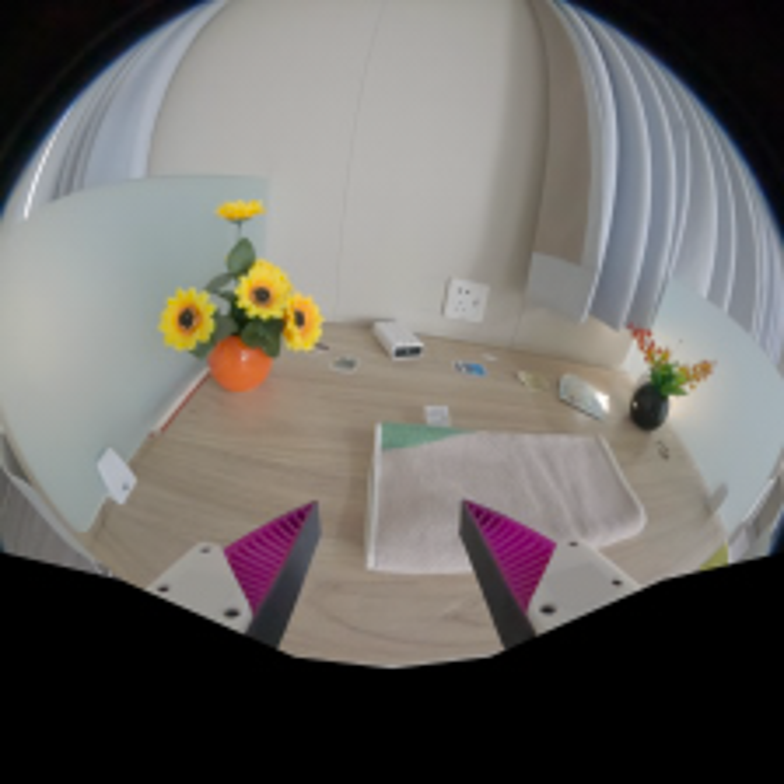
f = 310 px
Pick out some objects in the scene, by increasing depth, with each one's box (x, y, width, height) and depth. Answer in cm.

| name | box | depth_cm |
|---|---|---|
| yellow sunflower | [158, 287, 59, 63] | 27.1 |
| yellow sunflower | [217, 200, 49, 24] | 28.0 |
| yellow sunflower | [234, 259, 56, 59] | 31.8 |
| folded beige towel | [368, 427, 280, 147] | 32.8 |
| yellow sunflower | [284, 294, 38, 56] | 35.7 |
| orange vase | [206, 336, 67, 56] | 37.9 |
| white paper tag | [424, 406, 28, 21] | 44.9 |
| black vase | [630, 382, 38, 48] | 46.3 |
| white box device | [374, 322, 50, 38] | 56.4 |
| white wall socket | [444, 280, 46, 42] | 62.7 |

